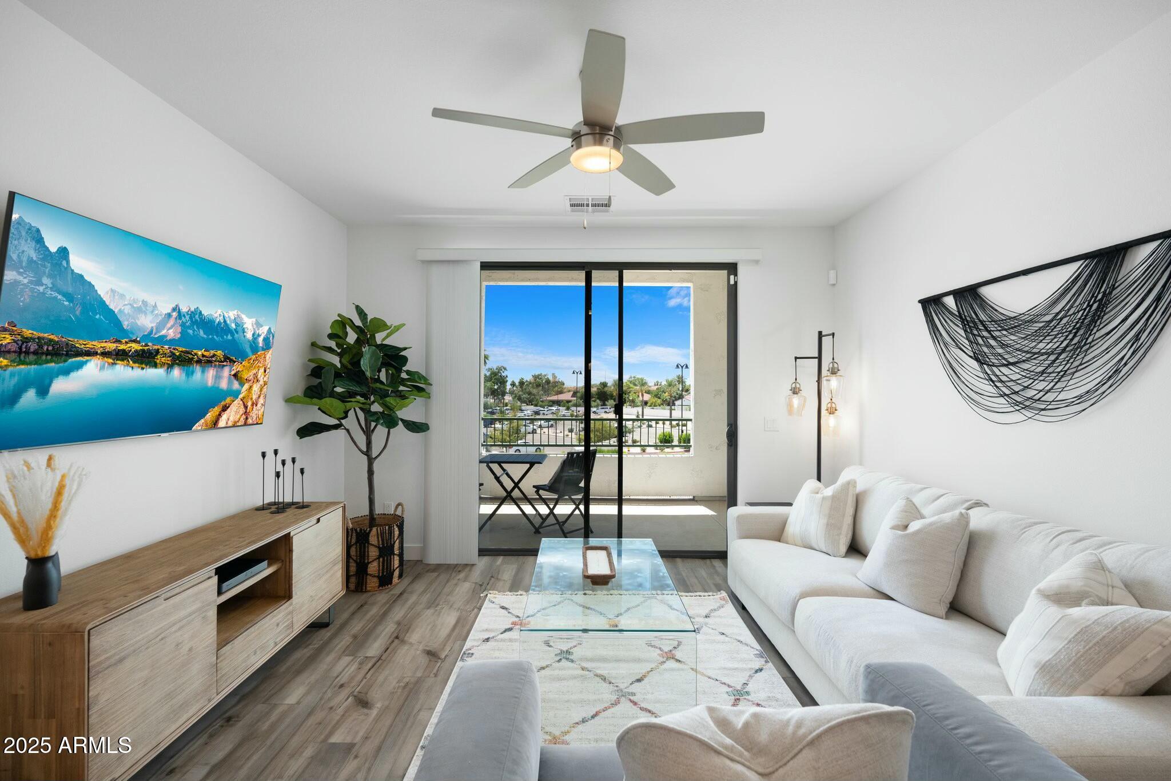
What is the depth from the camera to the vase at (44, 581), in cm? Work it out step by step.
Edge pixels: (41, 557), (41, 609)
Real size across the line of sight ≈ 16.4 cm
Apparent size = 609 − 557 = 52 px
Focal length ≈ 520 px
Distance from the camera = focal length × real size ÷ apparent size = 520 × 16.4 ÷ 52 = 164.0 cm
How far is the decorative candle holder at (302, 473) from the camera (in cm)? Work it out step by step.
Edge pixels: (304, 467), (299, 508)
Real size across the line of sight ≈ 23.7 cm
Apparent size = √((304 − 299)² + (508 − 467)²) = 41 px
Distance from the camera = focal length × real size ÷ apparent size = 520 × 23.7 ÷ 41 = 300.6 cm
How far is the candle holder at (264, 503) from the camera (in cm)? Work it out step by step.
Edge pixels: (266, 451), (259, 510)
Real size across the line of sight ≈ 33.6 cm
Apparent size = √((266 − 259)² + (510 − 451)²) = 59 px
Distance from the camera = focal length × real size ÷ apparent size = 520 × 33.6 ÷ 59 = 296.1 cm
